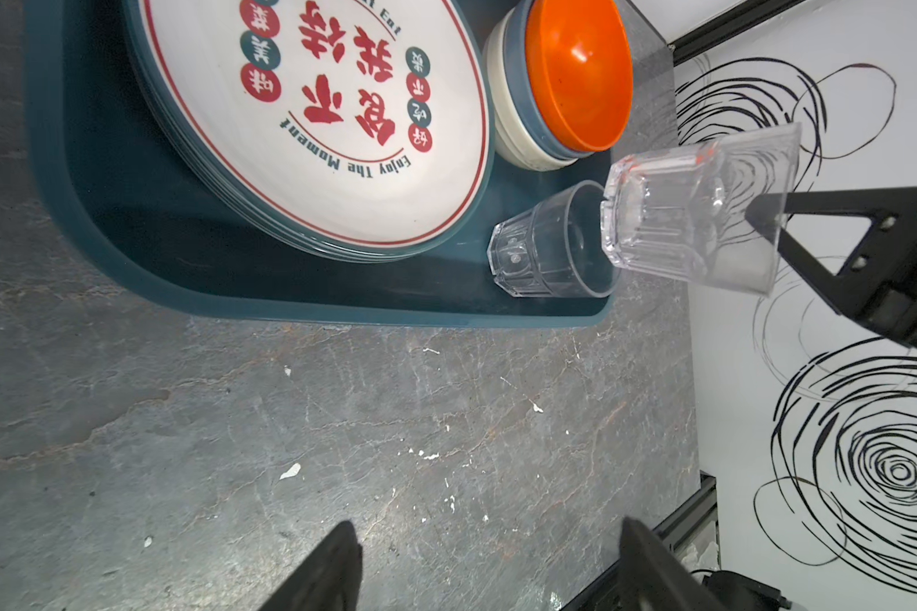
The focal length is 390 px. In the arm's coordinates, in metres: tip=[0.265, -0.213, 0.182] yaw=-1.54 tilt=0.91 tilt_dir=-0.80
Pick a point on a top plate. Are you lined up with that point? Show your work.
Top plate: pixel (319, 68)
Going straight down, the gripper lands at: (271, 436)
Offset right in the image ≈ 0.008 m
Offset up in the image ≈ 0.196 m
Image right, in the arm's axes = (cos(yaw), sin(yaw)) = (cos(-1.54), sin(-1.54)) = (0.031, -1.000)
Image up, in the arm's axes = (-sin(yaw), cos(yaw)) = (1.000, 0.031)
Move = offset right · image right + offset up · image up = 0.008 · (0.031, -1.000) + 0.196 · (1.000, 0.031) = (0.196, -0.002) m
New position = tip + move = (0.265, -0.213) + (0.196, -0.002) = (0.461, -0.215) m
Length of the move = √(0.196² + (-0.002)²) = 0.196 m
Lined up (within 0.02 m)? 0.196 ≥ 0.02, so no
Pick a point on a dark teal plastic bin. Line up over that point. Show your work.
Dark teal plastic bin: pixel (126, 201)
Going straight down, the gripper lands at: (271, 436)
Offset right in the image ≈ -0.068 m
Offset up in the image ≈ 0.109 m
Image right, in the arm's axes = (cos(yaw), sin(yaw)) = (cos(-1.54), sin(-1.54)) = (0.031, -1.000)
Image up, in the arm's axes = (-sin(yaw), cos(yaw)) = (1.000, 0.031)
Move = offset right · image right + offset up · image up = -0.068 · (0.031, -1.000) + 0.109 · (1.000, 0.031) = (0.107, 0.071) m
New position = tip + move = (0.265, -0.213) + (0.107, 0.071) = (0.372, -0.142) m
Length of the move = √(0.107² + 0.071²) = 0.128 m
Already lined up (within 0.02 m)? 0.128 ≥ 0.02, so no
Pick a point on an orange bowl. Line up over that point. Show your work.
Orange bowl: pixel (578, 51)
Going straight down, the gripper lands at: (271, 436)
Offset right in the image ≈ 0.184 m
Offset up in the image ≈ 0.267 m
Image right, in the arm's axes = (cos(yaw), sin(yaw)) = (cos(-1.54), sin(-1.54)) = (0.031, -1.000)
Image up, in the arm's axes = (-sin(yaw), cos(yaw)) = (1.000, 0.031)
Move = offset right · image right + offset up · image up = 0.184 · (0.031, -1.000) + 0.267 · (1.000, 0.031) = (0.273, -0.176) m
New position = tip + move = (0.265, -0.213) + (0.273, -0.176) = (0.538, -0.389) m
Length of the move = √(0.273² + (-0.176)²) = 0.325 m
Already lined up (within 0.02 m)? 0.325 ≥ 0.02, so no
